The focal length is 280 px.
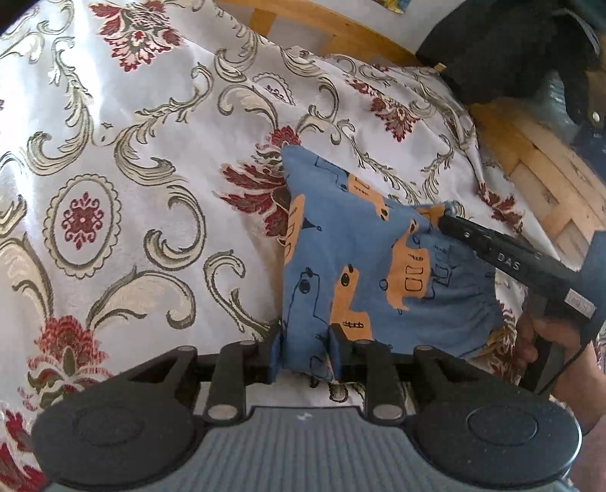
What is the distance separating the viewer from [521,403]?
0.051 meters

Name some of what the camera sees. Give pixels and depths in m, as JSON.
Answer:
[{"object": "blue pants", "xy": [364, 273], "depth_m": 0.196}, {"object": "floral bedspread", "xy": [125, 182], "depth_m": 0.180}]

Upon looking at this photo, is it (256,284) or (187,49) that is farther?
(187,49)

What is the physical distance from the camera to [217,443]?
49mm

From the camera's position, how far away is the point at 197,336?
149 mm

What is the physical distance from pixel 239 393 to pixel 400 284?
17.8cm

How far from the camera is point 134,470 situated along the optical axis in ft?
0.114

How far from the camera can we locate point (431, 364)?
82 millimetres

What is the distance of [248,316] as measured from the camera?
6.70 inches

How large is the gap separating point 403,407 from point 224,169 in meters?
0.247

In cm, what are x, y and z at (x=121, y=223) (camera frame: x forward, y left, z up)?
(16.4, 12.8, 2.8)

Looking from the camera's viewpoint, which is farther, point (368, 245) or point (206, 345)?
point (368, 245)

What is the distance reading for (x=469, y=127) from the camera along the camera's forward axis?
1.372 feet

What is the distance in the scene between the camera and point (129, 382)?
0.212ft

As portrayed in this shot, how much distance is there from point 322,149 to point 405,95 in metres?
0.279

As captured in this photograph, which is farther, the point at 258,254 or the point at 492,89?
the point at 492,89

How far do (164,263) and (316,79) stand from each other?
312 mm

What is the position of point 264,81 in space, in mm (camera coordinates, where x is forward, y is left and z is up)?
(314, 56, 243)
